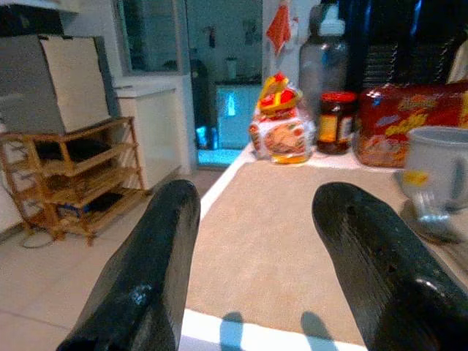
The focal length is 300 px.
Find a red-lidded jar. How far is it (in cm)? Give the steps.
Pixel: (338, 106)
Opposite edges: (334, 154), (340, 92)
Size in pixels = √((340 - 334)² + (154 - 92)²) = 62 px
True size ≈ 10.9 cm
Distance = focal length × true size / size in pixels = 300 × 10.9 / 62 = 52.7 cm
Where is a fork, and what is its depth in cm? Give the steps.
Pixel: (433, 217)
Opposite edges: (418, 192), (446, 242)
Size in pixels = √((446 - 418)² + (242 - 192)²) = 57 px
True size ≈ 5.9 cm
Distance = focal length × true size / size in pixels = 300 × 5.9 / 57 = 31.1 cm
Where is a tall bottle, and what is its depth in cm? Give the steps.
Pixel: (324, 53)
Opposite edges: (300, 61), (347, 63)
Size in pixels = √((347 - 300)² + (63 - 61)²) = 47 px
True size ≈ 8.6 cm
Distance = focal length × true size / size in pixels = 300 × 8.6 / 47 = 54.9 cm
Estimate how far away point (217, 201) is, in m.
0.383
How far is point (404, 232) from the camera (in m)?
0.066
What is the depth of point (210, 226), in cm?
32.6
